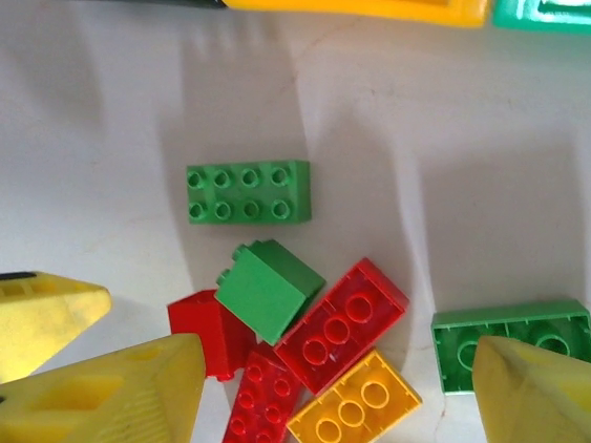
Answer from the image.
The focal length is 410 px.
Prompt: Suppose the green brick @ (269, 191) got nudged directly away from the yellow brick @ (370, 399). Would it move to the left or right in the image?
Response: Left

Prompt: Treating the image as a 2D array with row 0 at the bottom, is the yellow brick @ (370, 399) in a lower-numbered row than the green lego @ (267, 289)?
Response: Yes

